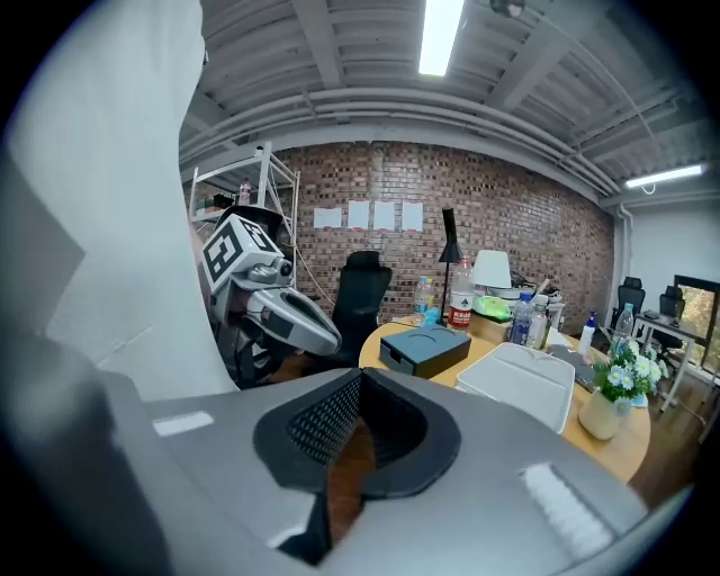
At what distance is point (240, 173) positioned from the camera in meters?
1.309

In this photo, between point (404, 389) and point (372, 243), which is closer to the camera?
point (404, 389)

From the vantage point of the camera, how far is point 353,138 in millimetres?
1563

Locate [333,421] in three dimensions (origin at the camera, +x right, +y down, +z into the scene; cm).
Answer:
(-1.5, 7.5, 7.9)

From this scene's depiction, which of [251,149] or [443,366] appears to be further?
[251,149]

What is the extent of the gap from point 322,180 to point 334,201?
1.013 feet

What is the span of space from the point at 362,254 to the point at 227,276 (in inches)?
54.77

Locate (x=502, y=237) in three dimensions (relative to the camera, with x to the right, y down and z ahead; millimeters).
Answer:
(1655, -568, 1615)

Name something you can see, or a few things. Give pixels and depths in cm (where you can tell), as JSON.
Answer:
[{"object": "larger light grey box", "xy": [518, 384]}, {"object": "dark blue box", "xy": [426, 348], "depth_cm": 41.2}]

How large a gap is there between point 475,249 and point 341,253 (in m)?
1.505

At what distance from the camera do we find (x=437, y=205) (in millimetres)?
1653

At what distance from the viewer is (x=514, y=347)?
0.339 m

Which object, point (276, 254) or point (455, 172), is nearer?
point (276, 254)

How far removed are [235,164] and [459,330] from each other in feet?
6.743

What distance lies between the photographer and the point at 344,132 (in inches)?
60.88

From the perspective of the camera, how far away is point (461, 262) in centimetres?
60.3

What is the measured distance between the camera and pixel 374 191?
1.700 metres

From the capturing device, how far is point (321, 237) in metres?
1.832
